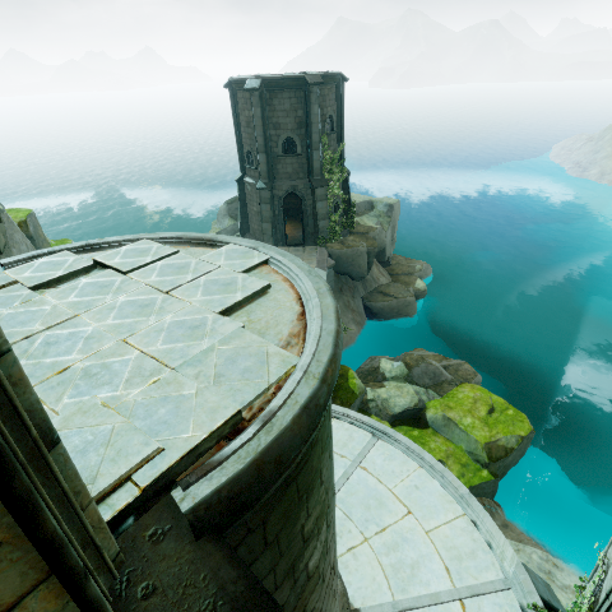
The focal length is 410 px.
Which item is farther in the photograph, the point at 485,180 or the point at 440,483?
the point at 485,180

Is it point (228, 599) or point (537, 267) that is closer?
point (228, 599)

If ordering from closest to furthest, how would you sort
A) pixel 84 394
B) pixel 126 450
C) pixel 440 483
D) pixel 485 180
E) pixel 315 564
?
pixel 126 450 → pixel 84 394 → pixel 315 564 → pixel 440 483 → pixel 485 180

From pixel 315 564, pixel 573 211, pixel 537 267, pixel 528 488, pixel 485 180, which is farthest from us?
pixel 485 180

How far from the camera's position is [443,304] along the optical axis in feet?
126

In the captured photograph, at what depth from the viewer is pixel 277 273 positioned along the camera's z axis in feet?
18.5

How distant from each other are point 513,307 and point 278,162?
2918cm

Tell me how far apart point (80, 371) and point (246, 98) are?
2409 cm

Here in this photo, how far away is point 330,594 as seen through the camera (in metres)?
6.11

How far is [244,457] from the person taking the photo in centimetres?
290

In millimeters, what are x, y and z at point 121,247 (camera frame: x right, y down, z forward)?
(-2912, -918, 6567)

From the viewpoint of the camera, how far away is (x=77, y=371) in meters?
3.85

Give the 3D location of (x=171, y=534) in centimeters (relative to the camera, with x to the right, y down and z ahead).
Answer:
(-85, 146, 260)

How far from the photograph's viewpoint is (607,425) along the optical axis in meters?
26.2

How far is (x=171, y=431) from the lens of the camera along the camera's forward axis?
3.07 meters

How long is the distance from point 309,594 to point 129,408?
3.44m

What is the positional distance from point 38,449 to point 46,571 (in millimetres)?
536

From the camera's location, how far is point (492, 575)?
9.28m

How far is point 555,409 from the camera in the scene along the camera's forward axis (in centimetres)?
2895

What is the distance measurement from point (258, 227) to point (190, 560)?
26.4 metres

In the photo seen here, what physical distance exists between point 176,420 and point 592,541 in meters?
18.9

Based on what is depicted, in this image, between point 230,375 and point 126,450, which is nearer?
point 126,450

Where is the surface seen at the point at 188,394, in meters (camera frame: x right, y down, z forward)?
(-0.98, 0.74, 3.41)
